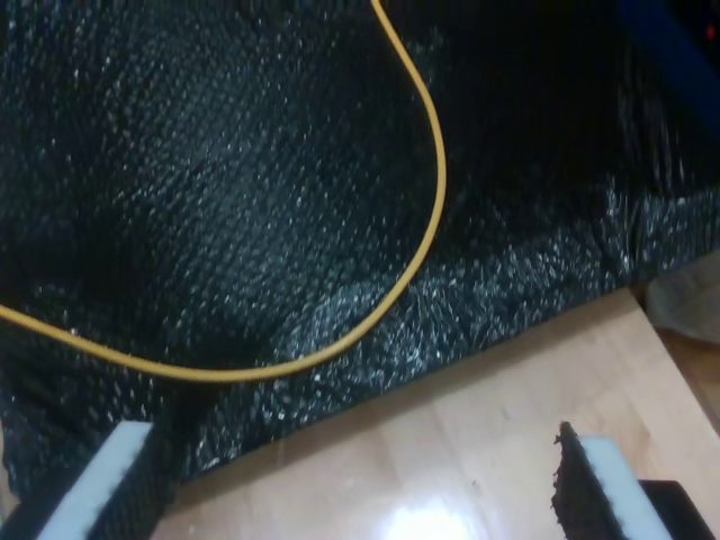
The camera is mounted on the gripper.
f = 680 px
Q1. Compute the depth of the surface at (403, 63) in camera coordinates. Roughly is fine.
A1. about 51 centimeters

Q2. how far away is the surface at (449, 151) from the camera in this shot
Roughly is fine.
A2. about 49 centimeters

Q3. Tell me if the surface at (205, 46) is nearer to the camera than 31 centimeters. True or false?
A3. false

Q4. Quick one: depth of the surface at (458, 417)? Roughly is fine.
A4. about 42 centimeters

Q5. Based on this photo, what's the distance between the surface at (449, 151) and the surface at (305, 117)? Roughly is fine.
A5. about 11 centimeters

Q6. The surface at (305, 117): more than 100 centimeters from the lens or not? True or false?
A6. false

